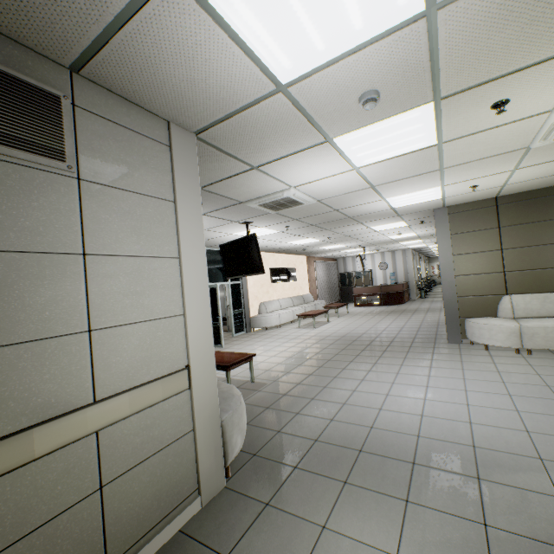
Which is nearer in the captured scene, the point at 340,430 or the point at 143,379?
the point at 143,379

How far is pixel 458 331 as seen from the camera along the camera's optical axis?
259 inches

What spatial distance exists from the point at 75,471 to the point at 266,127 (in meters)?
2.95

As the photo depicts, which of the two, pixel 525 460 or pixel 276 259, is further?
pixel 276 259

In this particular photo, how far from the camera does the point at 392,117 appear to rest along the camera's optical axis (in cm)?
266

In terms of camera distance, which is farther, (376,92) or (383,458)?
(383,458)

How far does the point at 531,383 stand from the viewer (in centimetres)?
410

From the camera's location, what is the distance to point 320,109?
242 cm

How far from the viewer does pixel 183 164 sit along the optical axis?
2490 millimetres

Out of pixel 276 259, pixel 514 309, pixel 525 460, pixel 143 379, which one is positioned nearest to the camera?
pixel 143 379

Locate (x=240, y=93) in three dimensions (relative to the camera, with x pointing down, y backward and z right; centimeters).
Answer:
(-141, -213, -28)

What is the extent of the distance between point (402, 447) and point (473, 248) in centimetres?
538

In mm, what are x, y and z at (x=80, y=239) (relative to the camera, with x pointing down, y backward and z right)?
(-239, -1757, -1244)

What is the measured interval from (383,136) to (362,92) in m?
0.88

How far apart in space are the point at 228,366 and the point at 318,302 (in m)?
10.8

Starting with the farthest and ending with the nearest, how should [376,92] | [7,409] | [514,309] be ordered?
[514,309], [376,92], [7,409]

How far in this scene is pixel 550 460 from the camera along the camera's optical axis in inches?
98.3

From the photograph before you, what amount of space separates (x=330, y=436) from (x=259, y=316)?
7.95 m

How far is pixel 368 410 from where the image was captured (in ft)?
12.2

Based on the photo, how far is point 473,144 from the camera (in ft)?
11.2

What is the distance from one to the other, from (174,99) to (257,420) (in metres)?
3.71

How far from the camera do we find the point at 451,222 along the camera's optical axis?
6629mm

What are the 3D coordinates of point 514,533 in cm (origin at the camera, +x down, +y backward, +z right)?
(171, -185, 159)
